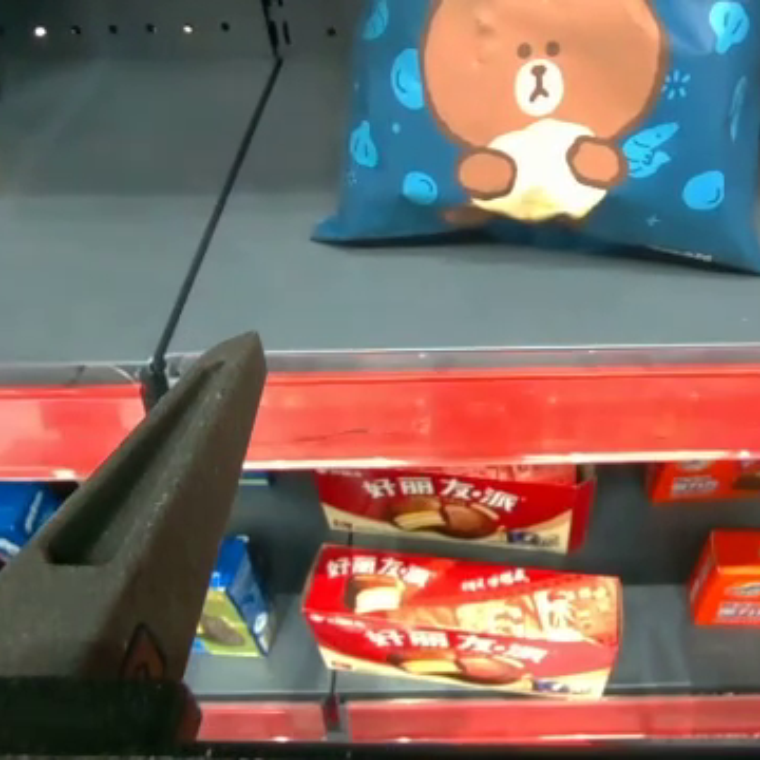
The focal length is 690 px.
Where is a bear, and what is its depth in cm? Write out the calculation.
Pixel: (541, 66)
Endpoints: (431, 110), (649, 110)
Size in pixels = 649 − 431 = 218 px
True size ≈ 8.2 cm
Distance from the camera = focal length × true size ÷ size in pixels = 690 × 8.2 ÷ 218 = 26.0 cm
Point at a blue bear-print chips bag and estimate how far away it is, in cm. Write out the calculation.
Pixel: (560, 115)
Endpoints: (348, 130), (758, 137)
Size in pixels = √((758 − 348)² + (137 − 130)²) = 410 px
True size ≈ 16.8 cm
Distance from the camera = focal length × true size ÷ size in pixels = 690 × 16.8 ÷ 410 = 28.3 cm
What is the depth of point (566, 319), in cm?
28.9
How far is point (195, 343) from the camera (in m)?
0.278
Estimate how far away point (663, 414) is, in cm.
28.8
